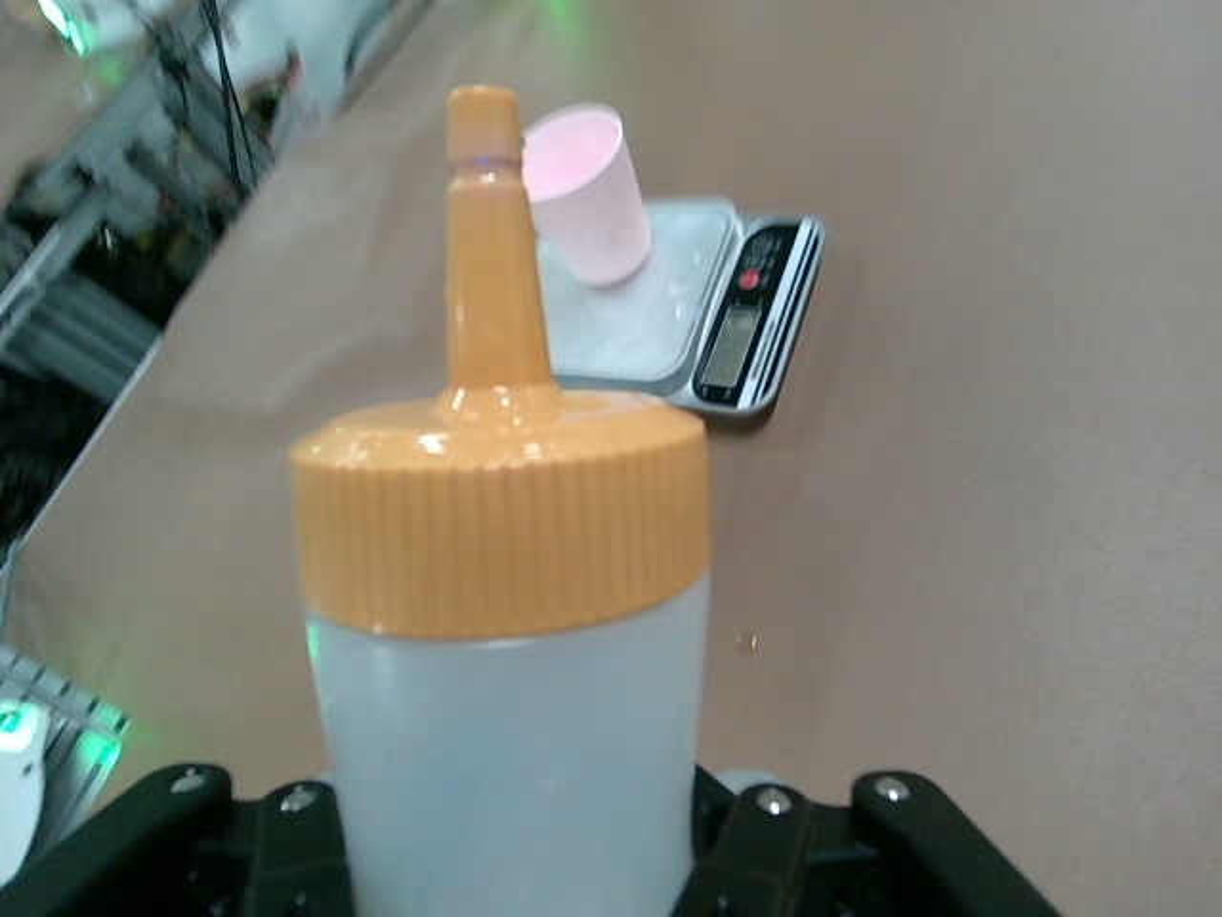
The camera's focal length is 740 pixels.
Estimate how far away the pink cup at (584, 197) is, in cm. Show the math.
True span ~ 10.6 cm
Edges: (561, 109), (607, 285)
Apparent span = sqrt((607 - 561)**2 + (285 - 109)**2) = 182 px
Distance = focal length * true span / apparent span = 740 * 10.6 / 182 = 43.1 cm
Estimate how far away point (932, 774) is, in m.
0.315
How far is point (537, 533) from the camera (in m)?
0.076
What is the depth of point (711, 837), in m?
0.110
